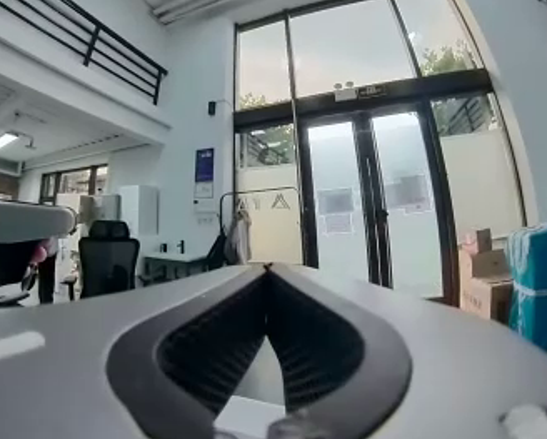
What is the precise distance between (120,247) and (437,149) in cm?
330.6

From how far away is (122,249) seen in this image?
81.24 inches

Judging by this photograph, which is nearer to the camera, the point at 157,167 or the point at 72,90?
the point at 72,90

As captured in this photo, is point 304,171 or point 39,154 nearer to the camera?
point 304,171

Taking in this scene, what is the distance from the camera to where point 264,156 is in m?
3.178

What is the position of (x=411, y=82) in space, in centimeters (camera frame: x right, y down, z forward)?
(165.6, -150.9, 243.7)

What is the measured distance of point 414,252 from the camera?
8.578 feet

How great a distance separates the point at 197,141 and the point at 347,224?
2181 millimetres

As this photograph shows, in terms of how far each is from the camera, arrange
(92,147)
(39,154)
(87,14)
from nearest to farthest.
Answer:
(87,14)
(92,147)
(39,154)

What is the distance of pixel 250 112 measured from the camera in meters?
3.160

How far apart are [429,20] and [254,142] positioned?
117.47 inches

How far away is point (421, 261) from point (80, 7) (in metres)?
4.958

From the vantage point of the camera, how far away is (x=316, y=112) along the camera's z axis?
2848mm

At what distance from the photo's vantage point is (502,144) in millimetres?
2199

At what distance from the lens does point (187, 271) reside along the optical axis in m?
2.975

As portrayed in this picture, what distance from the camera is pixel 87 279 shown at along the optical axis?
191.7 centimetres

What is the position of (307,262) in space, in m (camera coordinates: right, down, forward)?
(0.386, 0.501, 2.966)

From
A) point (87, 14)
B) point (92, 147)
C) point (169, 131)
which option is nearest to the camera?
point (87, 14)

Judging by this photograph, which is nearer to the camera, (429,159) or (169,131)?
(429,159)

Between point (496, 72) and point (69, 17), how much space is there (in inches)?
198.77

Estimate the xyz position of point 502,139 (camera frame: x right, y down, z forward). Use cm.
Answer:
(261.9, -71.2, 219.0)

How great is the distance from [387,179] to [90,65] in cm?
377.6

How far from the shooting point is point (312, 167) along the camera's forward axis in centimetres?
295.6
